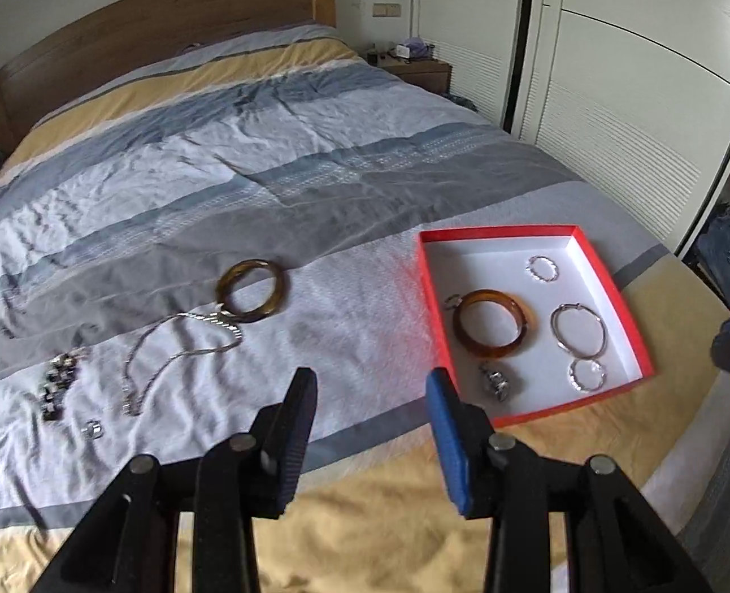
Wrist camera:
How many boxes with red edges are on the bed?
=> There is one box with red edges.
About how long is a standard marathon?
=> About 42 kilometres.
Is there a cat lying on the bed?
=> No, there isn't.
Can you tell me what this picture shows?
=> Two black gripper jaws reach over a bed with a striped cover, where jewelry such as bangles and a silver chain lies on the cover and in a shallow red-edged box.
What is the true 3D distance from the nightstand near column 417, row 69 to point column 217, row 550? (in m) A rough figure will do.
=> 1.79
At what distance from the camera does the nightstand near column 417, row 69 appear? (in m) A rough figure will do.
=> 1.40
